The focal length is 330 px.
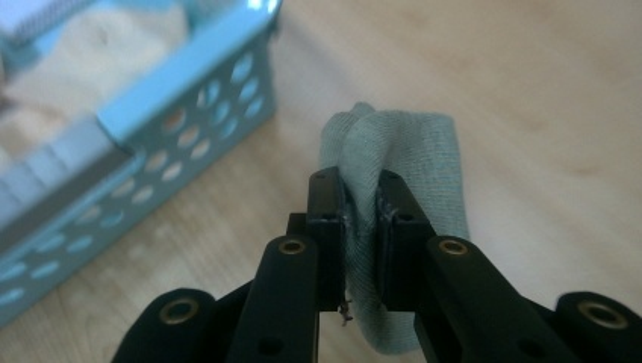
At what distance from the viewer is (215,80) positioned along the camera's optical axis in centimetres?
10.7

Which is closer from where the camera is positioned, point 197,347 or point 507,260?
point 197,347

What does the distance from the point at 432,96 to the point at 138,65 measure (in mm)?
152

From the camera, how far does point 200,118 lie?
4.71 inches

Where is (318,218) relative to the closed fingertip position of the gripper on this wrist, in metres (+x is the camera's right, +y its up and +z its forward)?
(-0.009, -0.002, -0.034)

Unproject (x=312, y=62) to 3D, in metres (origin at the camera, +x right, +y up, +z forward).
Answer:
(-0.004, 0.064, 0.177)

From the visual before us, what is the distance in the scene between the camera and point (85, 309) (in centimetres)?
14.4

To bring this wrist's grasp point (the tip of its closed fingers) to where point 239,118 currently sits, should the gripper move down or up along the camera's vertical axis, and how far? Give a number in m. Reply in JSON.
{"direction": "up", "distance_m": 0.034}

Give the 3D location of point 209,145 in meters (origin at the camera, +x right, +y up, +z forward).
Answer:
(-0.048, 0.015, 0.143)

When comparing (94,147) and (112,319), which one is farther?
(112,319)

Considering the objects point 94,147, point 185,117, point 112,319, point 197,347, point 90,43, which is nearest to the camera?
point 197,347

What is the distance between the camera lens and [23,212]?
0.07m

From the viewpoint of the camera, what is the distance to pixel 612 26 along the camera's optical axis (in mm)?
189

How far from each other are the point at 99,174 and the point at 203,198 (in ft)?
0.25

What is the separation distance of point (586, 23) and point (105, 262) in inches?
11.25

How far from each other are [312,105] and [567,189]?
0.14m

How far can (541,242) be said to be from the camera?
0.513 feet

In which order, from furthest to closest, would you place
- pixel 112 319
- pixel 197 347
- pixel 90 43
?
pixel 90 43 → pixel 112 319 → pixel 197 347

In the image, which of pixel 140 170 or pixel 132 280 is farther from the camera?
pixel 132 280

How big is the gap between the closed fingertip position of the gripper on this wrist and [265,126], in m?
0.07

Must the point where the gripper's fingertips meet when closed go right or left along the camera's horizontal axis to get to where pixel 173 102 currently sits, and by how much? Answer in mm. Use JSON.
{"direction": "left", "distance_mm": 46}

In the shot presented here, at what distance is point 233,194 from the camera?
15.8 centimetres

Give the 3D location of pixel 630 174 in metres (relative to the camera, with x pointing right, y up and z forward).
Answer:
(0.158, 0.003, 0.166)

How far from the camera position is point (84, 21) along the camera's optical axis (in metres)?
0.17

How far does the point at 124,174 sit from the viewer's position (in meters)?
0.11

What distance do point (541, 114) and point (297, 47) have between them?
0.444ft

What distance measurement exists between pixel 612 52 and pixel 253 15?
8.21 inches
